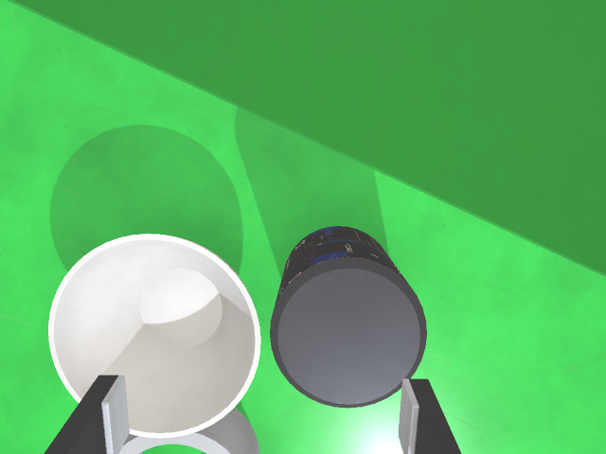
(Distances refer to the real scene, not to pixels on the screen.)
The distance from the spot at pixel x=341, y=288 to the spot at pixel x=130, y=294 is 16.7 cm.
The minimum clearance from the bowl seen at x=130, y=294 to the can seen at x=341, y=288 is 1.1 cm.
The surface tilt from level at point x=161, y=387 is 61 degrees.
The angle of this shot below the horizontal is 82 degrees.
